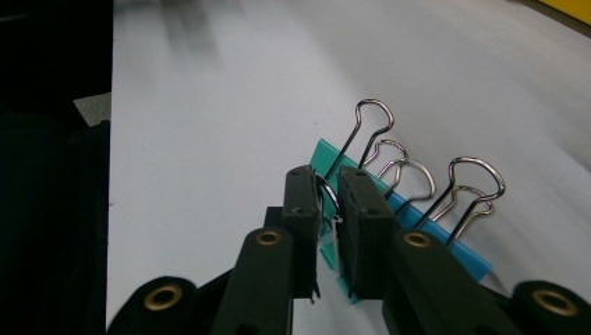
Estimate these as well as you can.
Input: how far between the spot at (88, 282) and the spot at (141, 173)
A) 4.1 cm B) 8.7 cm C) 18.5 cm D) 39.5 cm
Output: B) 8.7 cm
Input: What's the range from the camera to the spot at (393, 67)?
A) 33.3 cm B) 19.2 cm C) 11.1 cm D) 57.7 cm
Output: B) 19.2 cm
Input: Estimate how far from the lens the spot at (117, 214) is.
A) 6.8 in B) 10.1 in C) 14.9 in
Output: A) 6.8 in
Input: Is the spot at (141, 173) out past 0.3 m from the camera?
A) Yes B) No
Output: B) No
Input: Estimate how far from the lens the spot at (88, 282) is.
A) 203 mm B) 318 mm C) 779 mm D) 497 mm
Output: A) 203 mm
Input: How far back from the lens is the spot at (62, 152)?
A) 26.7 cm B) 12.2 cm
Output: A) 26.7 cm
